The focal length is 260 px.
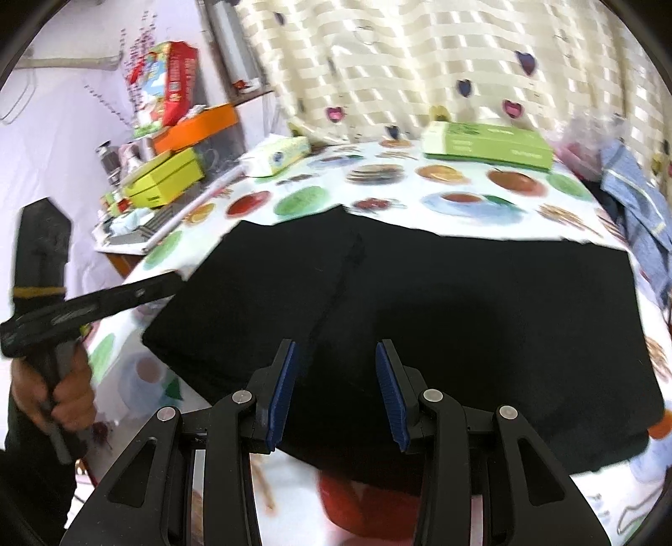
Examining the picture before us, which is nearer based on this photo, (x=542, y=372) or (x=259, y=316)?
(x=542, y=372)

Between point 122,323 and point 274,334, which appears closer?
point 274,334

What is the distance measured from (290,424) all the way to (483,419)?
0.108 meters

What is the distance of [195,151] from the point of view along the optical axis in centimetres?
58.6

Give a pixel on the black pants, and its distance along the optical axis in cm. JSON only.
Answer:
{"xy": [420, 319], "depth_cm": 16.5}

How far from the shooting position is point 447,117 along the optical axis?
0.457 meters

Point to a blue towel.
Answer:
[634,202]

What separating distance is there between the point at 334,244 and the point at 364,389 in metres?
0.145

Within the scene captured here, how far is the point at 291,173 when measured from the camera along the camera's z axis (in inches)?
19.04

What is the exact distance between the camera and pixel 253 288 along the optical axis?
0.221m

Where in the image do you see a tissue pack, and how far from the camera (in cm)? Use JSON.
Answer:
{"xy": [276, 156], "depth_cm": 49.1}

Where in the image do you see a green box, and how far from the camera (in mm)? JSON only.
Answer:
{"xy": [487, 145], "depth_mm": 327}

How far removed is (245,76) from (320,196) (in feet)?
2.232

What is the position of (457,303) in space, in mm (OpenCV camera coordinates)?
(85, 15, 164)

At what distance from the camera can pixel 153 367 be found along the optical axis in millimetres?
198

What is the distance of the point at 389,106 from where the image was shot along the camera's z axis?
1.579ft

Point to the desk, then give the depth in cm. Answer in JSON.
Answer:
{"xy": [462, 189], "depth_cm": 29.5}

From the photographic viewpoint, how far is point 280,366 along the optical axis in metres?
0.094

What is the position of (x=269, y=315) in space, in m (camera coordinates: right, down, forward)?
(-0.050, 0.026, 0.197)

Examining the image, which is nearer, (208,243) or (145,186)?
(208,243)

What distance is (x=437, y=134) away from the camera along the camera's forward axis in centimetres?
36.3

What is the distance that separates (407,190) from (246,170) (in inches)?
15.47
